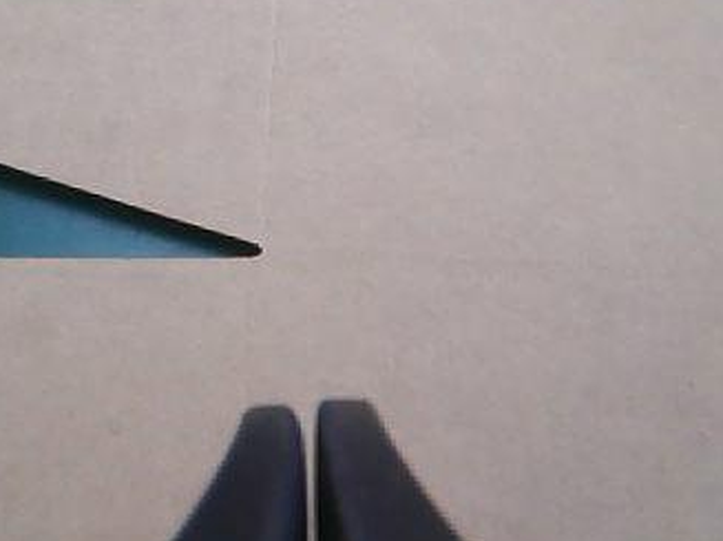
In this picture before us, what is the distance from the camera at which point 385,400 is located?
251 mm

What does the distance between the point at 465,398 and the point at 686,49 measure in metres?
0.120

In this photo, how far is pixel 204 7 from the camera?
0.300 metres

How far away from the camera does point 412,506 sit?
94mm

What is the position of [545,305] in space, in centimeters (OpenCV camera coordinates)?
(4.4, 0.8, 26.9)

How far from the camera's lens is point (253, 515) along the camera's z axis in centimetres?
9.2

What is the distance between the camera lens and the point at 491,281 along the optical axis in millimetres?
271

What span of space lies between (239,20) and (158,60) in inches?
1.02

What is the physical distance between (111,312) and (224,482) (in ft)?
0.561

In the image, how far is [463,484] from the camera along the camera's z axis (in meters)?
0.244

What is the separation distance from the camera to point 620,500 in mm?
250

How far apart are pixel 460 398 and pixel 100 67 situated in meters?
0.130

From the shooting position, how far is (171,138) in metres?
0.283

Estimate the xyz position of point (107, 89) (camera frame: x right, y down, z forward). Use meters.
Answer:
(-0.068, -0.049, 0.288)

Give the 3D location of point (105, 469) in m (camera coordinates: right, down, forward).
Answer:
(-0.058, 0.045, 0.248)

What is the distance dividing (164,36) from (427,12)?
0.242ft

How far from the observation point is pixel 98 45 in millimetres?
294

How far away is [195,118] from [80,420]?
0.085 m
